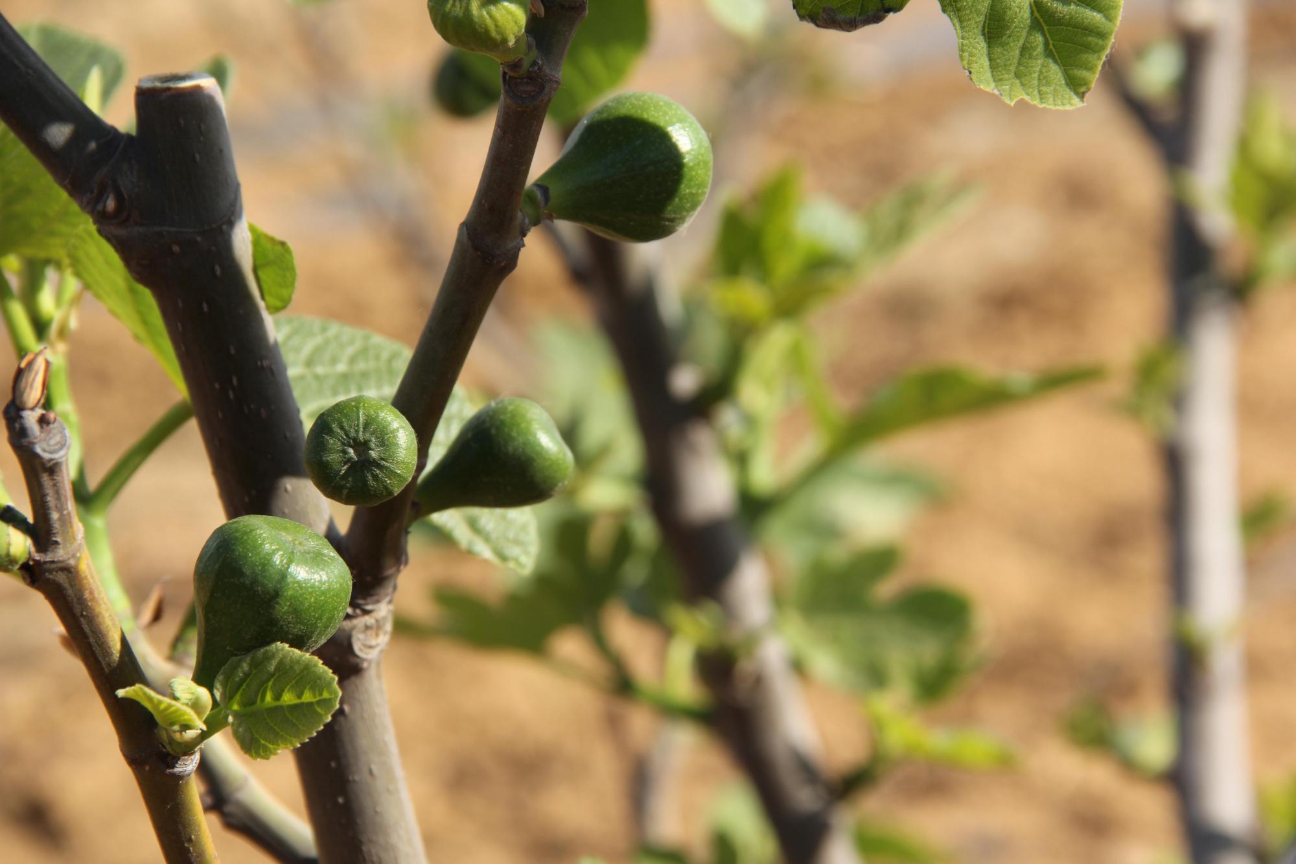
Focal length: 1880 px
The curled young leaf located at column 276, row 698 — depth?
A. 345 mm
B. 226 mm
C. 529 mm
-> A
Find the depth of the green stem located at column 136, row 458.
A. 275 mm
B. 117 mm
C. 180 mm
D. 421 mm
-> D
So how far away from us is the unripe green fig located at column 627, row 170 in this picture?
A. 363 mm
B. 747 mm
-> A
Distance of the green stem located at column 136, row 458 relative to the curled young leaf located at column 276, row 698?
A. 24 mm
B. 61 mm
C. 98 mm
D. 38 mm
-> C
